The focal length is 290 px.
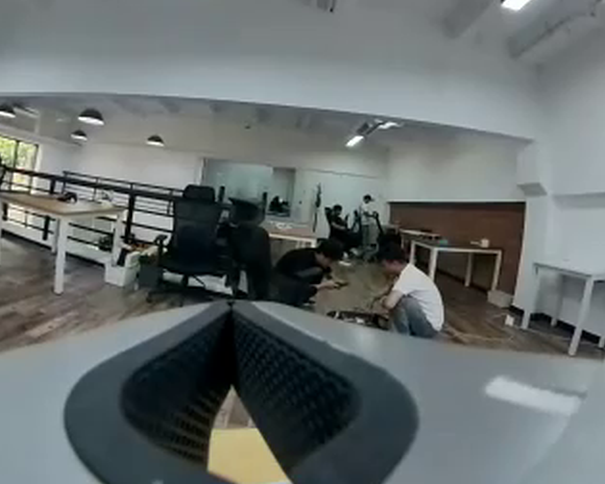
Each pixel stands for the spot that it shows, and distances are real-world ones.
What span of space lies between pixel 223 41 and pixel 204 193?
5.948 feet

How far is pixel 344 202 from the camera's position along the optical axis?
543.3cm

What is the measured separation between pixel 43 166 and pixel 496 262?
886.3cm

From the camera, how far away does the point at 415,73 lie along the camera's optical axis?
296.8 cm

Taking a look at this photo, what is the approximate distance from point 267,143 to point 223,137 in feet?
2.711

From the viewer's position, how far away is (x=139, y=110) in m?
4.306

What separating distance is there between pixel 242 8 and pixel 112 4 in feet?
6.156

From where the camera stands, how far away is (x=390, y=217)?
571.3 centimetres

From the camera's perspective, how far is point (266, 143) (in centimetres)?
498.4

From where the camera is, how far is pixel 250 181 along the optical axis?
5.123 meters

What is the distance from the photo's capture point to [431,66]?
116.95 inches

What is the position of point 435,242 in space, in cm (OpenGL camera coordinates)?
(210.2, -7.4, -467.7)

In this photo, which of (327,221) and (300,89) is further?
(327,221)

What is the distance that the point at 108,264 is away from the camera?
2616 millimetres

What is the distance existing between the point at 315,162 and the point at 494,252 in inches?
128.98

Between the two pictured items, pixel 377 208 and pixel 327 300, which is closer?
pixel 327 300

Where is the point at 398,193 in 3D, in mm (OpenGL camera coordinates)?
(1843, 872, -5532)

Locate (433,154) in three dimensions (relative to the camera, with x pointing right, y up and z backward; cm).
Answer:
(261.7, 158.8, -548.6)

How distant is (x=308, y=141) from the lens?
200.64 inches

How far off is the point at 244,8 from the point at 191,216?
8.353 ft

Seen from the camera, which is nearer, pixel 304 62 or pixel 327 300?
pixel 304 62
